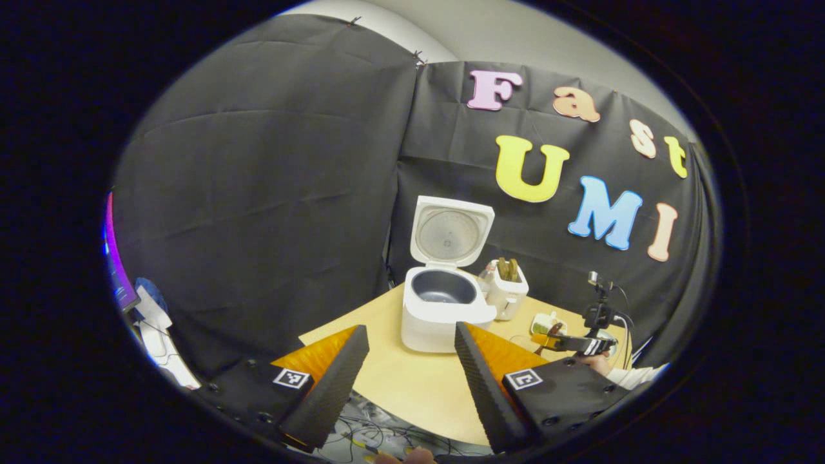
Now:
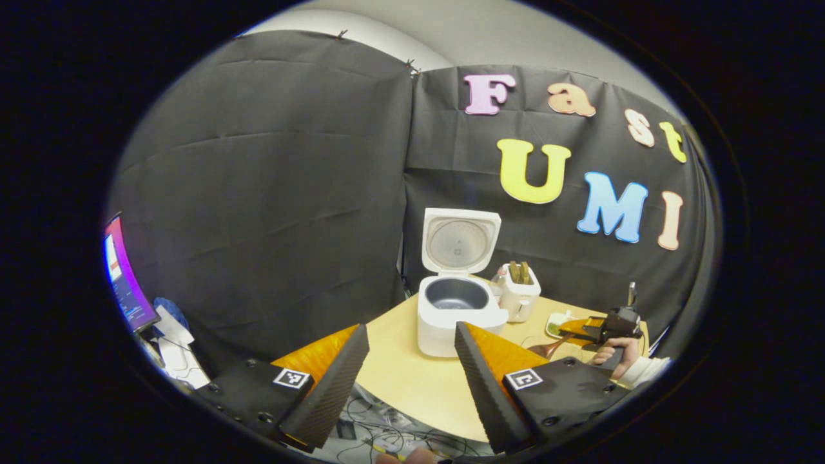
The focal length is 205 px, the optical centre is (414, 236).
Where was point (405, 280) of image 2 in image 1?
[389, 270]
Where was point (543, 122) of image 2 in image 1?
[545, 123]
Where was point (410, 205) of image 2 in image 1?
[401, 193]
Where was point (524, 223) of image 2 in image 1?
[516, 220]
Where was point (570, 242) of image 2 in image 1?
[560, 243]
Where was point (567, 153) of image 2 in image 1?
[566, 155]
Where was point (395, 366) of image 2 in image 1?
[376, 358]
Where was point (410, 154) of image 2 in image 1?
[407, 143]
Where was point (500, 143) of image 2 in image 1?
[499, 139]
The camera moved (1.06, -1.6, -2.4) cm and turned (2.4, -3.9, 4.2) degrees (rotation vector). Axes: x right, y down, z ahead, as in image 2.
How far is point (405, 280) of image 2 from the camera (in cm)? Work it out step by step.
Same point in image 1: (389, 270)
Lens distortion: small
Without the rotation = (389, 270) rotated by (-2.4, 3.9, -4.2) degrees = (406, 280)
Disparity in x = 406 − 405 = 1 px, too small to triangulate
Estimated depth ≈ 153.6 cm
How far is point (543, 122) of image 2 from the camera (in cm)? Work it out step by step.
Same point in image 1: (545, 123)
Lens distortion: too large to triangulate
Estimated depth ≈ 70.7 cm
